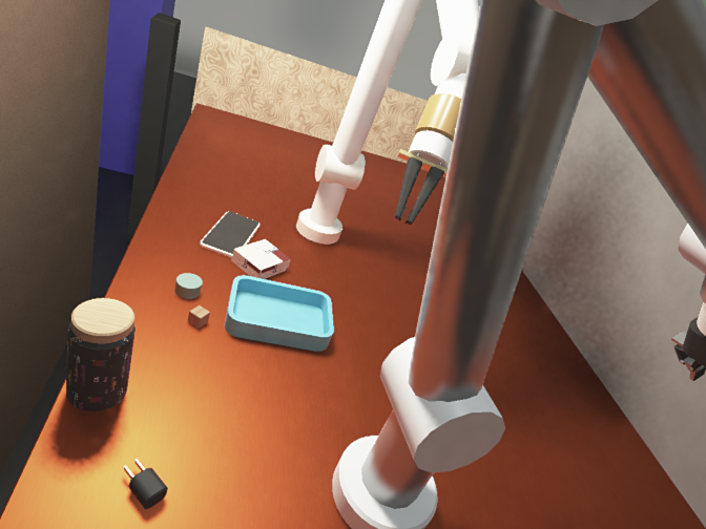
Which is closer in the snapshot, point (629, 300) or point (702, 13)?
point (702, 13)

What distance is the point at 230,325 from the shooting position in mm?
747

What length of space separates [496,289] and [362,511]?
12.70 inches

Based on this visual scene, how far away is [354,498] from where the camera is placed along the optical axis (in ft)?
1.823

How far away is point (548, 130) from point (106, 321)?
47.3 cm

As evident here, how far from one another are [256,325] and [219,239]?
0.267 meters

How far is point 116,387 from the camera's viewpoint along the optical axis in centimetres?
56.8

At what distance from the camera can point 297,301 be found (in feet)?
2.853

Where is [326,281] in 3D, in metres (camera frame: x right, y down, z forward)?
(-0.053, 0.034, 0.960)

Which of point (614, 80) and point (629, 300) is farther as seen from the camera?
point (629, 300)

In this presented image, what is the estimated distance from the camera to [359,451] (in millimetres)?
610

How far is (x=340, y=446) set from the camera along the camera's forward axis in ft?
2.134

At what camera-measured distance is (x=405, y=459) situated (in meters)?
0.520

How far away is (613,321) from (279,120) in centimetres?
115.7

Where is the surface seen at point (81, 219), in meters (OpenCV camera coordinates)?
(-0.874, -0.143, 1.572)

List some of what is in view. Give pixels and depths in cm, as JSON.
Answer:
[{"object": "cylinder", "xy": [188, 286], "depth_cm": 78.0}, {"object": "cube", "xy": [199, 316], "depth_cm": 73.3}, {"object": "tray", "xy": [279, 311], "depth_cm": 83.5}, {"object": "box", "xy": [261, 259], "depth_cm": 89.8}]

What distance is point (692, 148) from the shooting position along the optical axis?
361 millimetres

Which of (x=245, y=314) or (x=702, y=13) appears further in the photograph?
(x=245, y=314)
